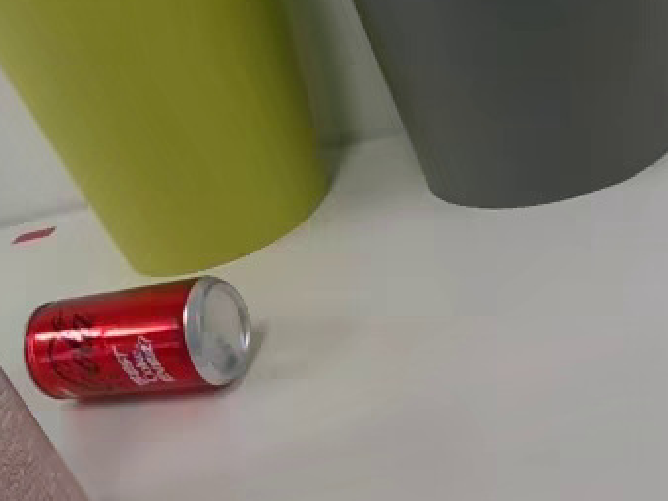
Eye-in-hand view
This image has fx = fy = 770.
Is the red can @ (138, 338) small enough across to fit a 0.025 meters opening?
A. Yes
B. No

B. No

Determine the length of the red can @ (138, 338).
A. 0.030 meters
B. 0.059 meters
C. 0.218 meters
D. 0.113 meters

D. 0.113 meters

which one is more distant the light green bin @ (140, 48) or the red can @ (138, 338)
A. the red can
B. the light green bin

B. the light green bin

